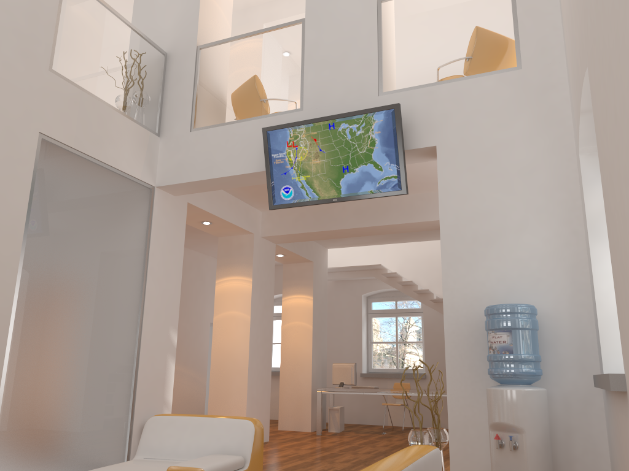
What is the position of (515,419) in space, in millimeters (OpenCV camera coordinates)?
(1374, 1264, 3731)

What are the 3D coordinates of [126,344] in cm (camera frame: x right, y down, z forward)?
(-191, 112, 555)

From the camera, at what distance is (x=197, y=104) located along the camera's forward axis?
6.21 metres

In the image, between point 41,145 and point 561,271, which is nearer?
point 561,271

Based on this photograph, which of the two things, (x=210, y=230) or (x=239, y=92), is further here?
(x=210, y=230)

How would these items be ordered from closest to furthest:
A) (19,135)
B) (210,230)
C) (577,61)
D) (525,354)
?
(577,61) < (525,354) < (19,135) < (210,230)

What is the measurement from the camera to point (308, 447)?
7.43m

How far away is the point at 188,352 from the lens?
1074 centimetres

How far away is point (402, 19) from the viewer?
539 cm

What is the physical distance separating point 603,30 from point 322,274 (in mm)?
8467

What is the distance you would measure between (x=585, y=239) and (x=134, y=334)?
171 inches

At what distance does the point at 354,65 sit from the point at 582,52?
2664 mm

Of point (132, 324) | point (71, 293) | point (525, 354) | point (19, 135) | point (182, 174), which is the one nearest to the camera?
point (525, 354)

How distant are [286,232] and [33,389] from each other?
4.31 metres

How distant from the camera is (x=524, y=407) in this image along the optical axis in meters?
3.73

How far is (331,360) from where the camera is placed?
37.9ft

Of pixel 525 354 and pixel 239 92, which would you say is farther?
pixel 239 92

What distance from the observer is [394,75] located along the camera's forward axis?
5282 millimetres

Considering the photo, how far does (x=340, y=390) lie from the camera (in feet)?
29.5

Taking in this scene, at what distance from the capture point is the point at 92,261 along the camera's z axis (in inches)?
205

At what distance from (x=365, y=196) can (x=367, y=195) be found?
0.02 meters

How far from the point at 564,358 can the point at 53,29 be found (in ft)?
17.1

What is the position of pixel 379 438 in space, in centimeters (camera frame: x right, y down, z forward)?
(103, 320, 857)
